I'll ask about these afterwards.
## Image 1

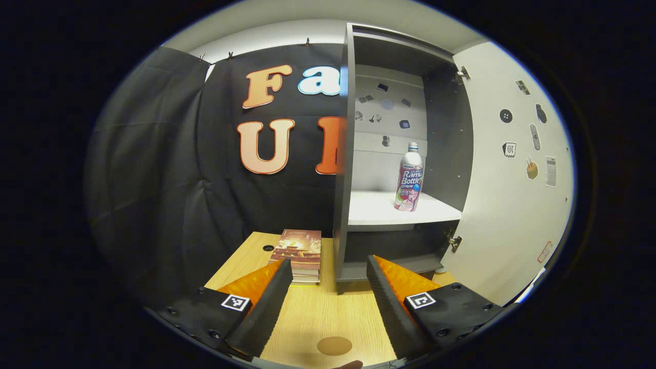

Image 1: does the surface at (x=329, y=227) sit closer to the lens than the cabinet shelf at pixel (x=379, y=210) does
No
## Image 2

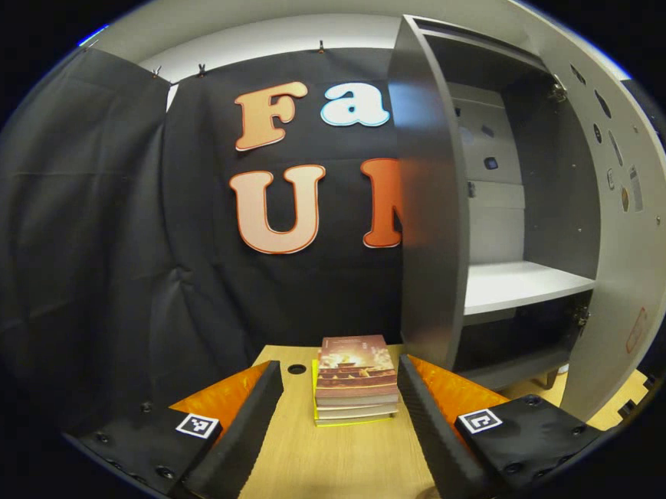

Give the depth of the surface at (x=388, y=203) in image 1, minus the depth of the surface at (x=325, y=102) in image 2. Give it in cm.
-28.0cm
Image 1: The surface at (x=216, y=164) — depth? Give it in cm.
80.1cm
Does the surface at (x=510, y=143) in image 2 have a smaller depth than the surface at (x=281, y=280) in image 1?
No
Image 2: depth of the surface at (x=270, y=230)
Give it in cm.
79.8cm
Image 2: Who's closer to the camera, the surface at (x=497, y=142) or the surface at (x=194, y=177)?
The surface at (x=497, y=142)
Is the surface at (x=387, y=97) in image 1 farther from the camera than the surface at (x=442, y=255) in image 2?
Yes
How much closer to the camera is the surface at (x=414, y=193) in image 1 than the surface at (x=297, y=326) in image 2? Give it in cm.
47.3cm
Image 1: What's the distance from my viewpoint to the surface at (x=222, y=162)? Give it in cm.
82.0cm
